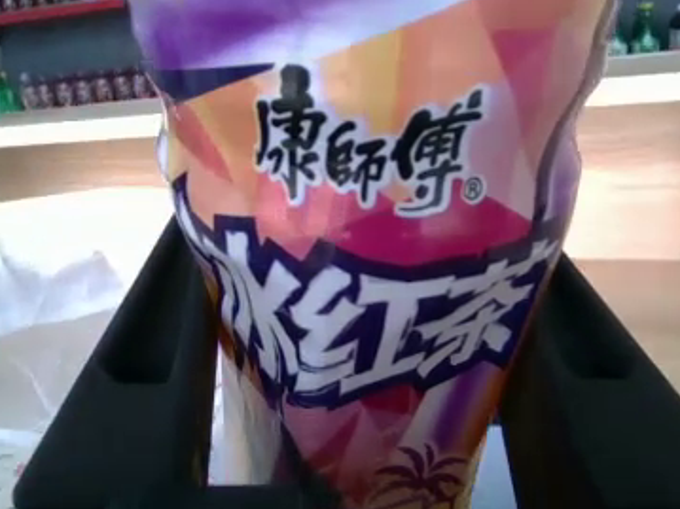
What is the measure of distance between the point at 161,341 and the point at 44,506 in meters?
0.028

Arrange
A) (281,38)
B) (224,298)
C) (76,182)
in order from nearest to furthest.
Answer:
1. (281,38)
2. (224,298)
3. (76,182)

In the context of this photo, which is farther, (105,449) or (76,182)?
(76,182)

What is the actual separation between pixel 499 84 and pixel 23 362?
46.7 cm

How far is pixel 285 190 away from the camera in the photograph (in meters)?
0.068

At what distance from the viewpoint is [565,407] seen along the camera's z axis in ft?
0.260

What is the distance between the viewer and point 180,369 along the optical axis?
82 mm

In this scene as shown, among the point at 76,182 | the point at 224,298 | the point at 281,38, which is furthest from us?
the point at 76,182

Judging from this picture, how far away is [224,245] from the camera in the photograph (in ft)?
0.250

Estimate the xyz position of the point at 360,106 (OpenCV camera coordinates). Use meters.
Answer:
(0.002, -0.015, 0.062)

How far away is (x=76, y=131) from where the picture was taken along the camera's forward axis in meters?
0.528

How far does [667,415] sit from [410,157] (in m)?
0.045

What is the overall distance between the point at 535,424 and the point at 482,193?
0.037 meters

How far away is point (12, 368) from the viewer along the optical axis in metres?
0.440

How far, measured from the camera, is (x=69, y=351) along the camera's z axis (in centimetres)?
45.8

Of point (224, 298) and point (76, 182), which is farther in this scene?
point (76, 182)

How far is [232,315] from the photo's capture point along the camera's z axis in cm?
8.4

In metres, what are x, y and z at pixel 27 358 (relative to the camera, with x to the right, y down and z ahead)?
(-0.231, 0.077, 0.448)

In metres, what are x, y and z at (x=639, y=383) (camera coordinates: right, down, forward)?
(0.038, 0.016, 0.082)

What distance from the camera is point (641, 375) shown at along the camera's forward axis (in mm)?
83

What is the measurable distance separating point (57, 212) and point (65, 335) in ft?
0.327

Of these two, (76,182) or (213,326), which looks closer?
(213,326)

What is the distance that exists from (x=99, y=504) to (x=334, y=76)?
0.164 feet
